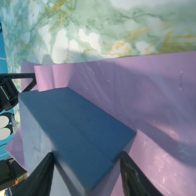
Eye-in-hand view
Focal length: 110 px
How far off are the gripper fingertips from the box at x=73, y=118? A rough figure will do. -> Something like 4 cm.
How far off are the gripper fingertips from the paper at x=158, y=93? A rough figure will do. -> Something like 8 cm.
